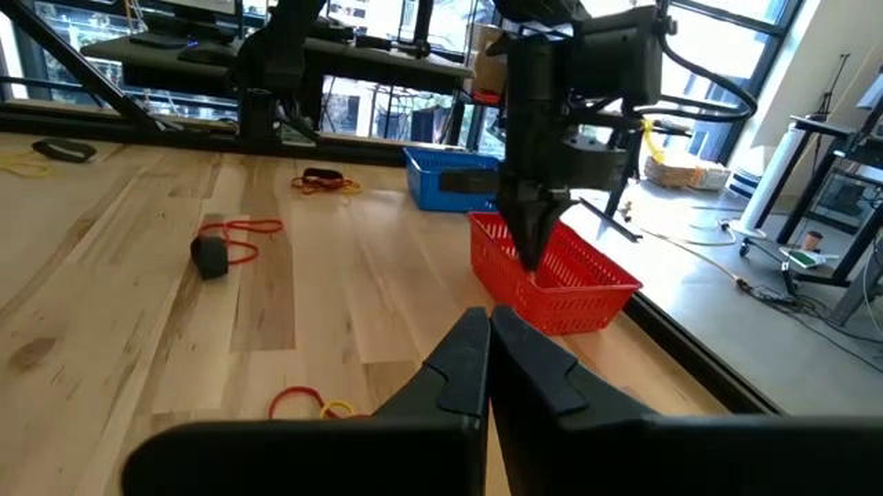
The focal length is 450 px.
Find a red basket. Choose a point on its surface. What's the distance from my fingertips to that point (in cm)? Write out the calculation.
Where the fingertips would meet: at (494, 326), depth ~ 10.9 cm
Red basket: at (569, 298), depth ~ 36.3 cm
Forward = object depth - fingertip depth = 36.3 - 10.9 = 25.4 cm
Right of the fingertips ~ 8.6 cm
Down from the fingertips ~ 2.1 cm
Total distance = sqrt(forward**2 + right**2 + down**2) = sqrt(25.4**2 + 8.6**2 + 2.1**2) = 26.9 cm
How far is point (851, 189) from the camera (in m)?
3.613
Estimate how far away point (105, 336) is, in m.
0.293
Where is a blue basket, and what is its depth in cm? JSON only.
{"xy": [424, 177], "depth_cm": 57.6}
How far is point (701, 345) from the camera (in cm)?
39.3
